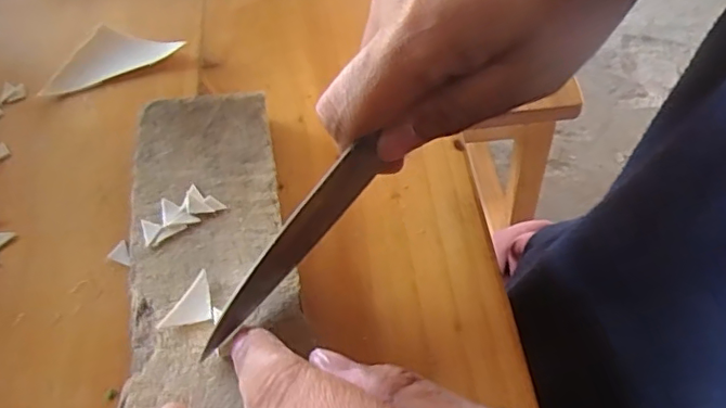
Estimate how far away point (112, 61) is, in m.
0.28
